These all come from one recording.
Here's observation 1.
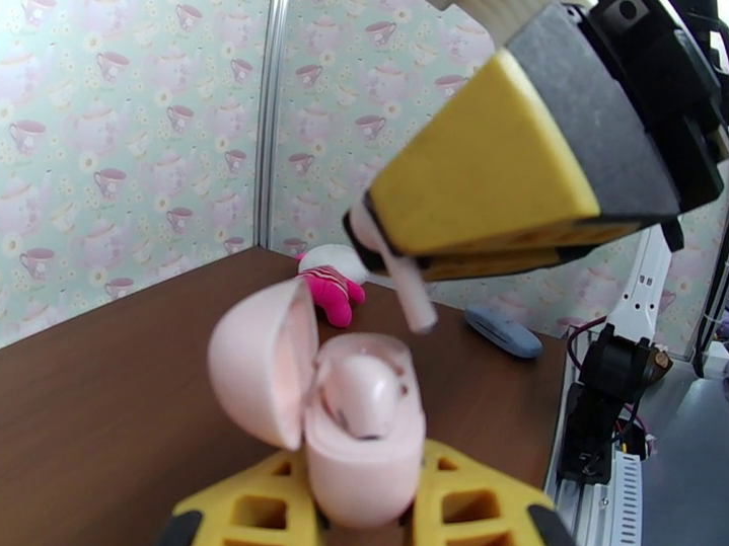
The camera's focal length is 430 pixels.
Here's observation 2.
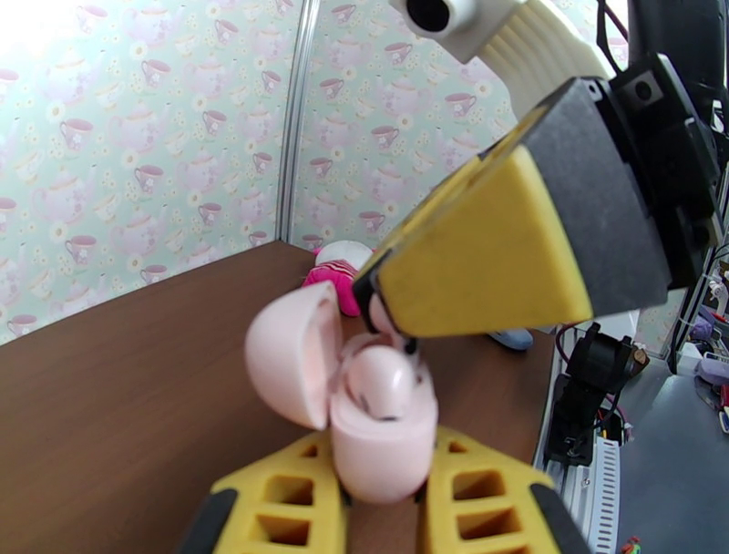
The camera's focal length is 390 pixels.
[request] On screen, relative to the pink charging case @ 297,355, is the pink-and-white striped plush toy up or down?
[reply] Up
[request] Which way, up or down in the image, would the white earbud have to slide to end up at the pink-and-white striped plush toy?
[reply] Up
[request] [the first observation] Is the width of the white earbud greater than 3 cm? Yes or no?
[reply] No
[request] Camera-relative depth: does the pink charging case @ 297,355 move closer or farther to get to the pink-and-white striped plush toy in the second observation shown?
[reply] Farther
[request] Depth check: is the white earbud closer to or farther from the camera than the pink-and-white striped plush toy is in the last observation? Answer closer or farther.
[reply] Closer
